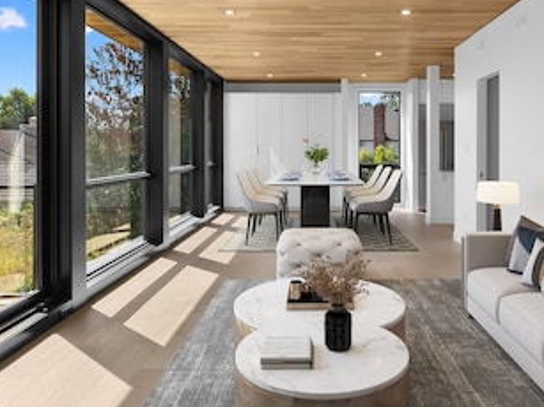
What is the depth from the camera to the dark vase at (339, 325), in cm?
248.6
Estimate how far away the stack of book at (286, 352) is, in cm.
229.1
